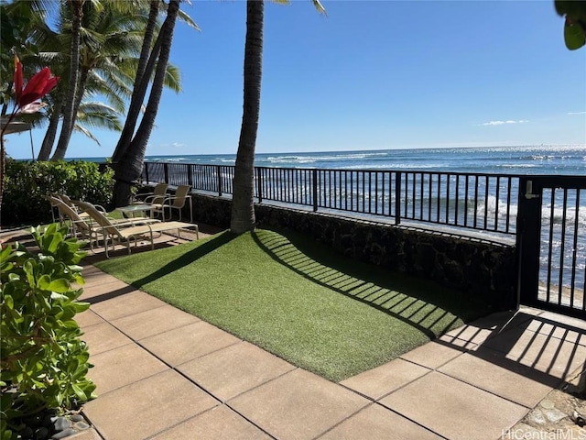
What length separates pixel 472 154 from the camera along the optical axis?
58344 millimetres

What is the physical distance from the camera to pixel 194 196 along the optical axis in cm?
1009

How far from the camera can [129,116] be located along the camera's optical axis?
11.3 meters

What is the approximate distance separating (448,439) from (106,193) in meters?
10.5

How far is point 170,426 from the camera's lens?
250cm

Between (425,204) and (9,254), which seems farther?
(425,204)

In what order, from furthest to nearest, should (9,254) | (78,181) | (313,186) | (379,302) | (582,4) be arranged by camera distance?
(78,181)
(313,186)
(379,302)
(9,254)
(582,4)

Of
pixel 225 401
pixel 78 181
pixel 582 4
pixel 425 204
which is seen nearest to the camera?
pixel 582 4

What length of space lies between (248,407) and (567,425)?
185cm

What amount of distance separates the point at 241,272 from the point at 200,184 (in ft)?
18.8

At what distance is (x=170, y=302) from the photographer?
458 cm

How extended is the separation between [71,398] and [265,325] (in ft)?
5.44

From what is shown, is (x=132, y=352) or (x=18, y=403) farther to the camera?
(x=132, y=352)

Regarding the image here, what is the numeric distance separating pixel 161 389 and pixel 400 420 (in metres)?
1.56

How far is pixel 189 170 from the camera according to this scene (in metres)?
11.1

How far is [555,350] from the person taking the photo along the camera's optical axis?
3471 mm

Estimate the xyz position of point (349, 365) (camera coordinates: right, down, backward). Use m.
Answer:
(0.42, 1.08, -3.20)

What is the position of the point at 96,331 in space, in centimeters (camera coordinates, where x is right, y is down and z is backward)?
(-178, 101, -390)

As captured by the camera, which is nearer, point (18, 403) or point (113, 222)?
point (18, 403)

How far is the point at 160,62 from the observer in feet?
33.3

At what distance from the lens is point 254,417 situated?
8.47ft

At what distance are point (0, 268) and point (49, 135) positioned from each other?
59.7 ft

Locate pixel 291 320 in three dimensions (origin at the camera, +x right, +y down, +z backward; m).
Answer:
(-0.01, 0.93, -4.02)
